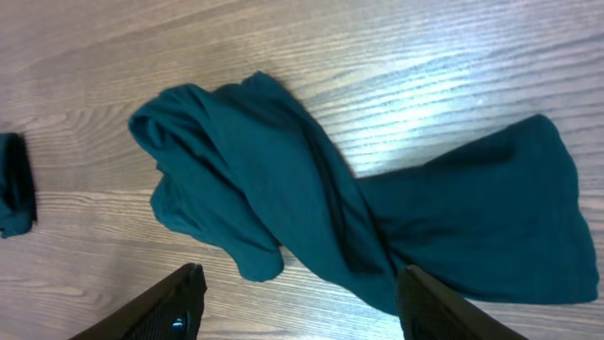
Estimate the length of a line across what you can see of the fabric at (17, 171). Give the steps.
True size ~ 17.3 cm
Endpoints: (17, 135), (17, 234)
Size in the image = 234 - 135 = 99 px
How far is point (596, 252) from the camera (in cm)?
24.2
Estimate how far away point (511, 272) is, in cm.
25.7
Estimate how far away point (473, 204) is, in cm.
26.0
